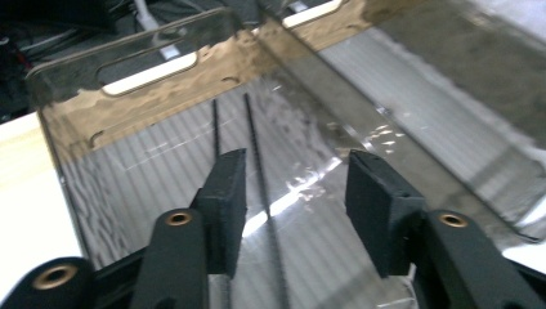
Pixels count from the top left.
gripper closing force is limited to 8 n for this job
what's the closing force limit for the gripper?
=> 8 n
Quick one: depth of the chopsticks at 258,168 (centimeters)?
=> 23.8 centimetres
Am I right that the spot at 410,77 is closer to the camera than the spot at 484,142, or not? Write 1 for yes and 0 for no.
=> 0
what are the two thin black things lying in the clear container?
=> thin black sticks, maybe chopsticks
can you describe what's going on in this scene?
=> a black two-fingered gripper is held open over a clear plastic bin with a ridged-looking bottom. two thin dark sticks lie inside it, and another clear bin sits to the right. there are some dark cables in the background at the top left.
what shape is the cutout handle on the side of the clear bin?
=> a long slot with rounded ends
Could you estimate how far the spot at 489,117 is from the camera (centimeters)?
=> 27.4 centimetres
Which has the larger distance to the camera, the spot at 61,170 or the spot at 487,143?
=> the spot at 487,143
